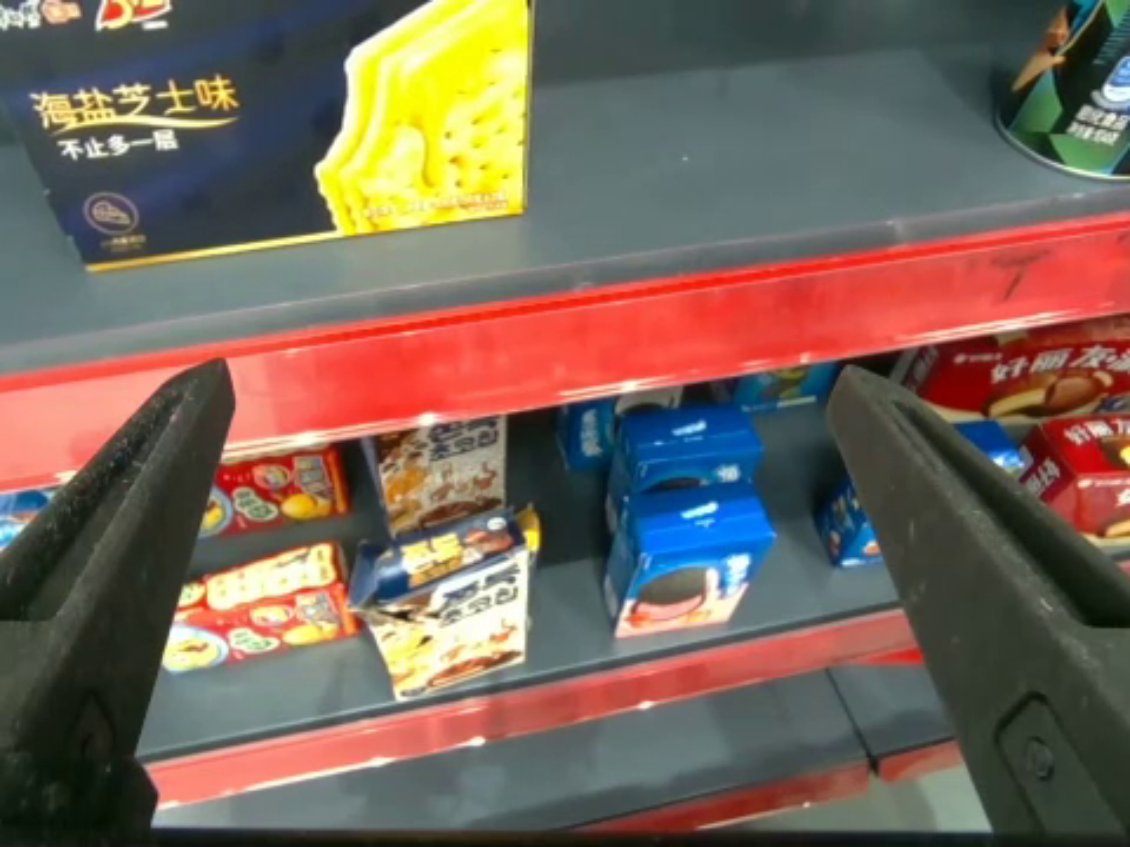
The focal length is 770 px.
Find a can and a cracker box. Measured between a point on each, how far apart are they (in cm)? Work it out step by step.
Can: at (1112, 104), depth: about 28.3 cm
Cracker box: at (243, 125), depth: about 24.4 cm
Difference in the image plane: about 31.3 cm
Depth difference = 28.3 - 24.4 = 3.9 cm
Straight-line distance = sqrt(difference in the image plane^2 + depth difference^2) = sqrt(31.3^2 + 3.9^2) = 31.5 cm
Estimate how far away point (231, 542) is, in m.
0.64
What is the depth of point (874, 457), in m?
0.11
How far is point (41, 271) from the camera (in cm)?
27.3
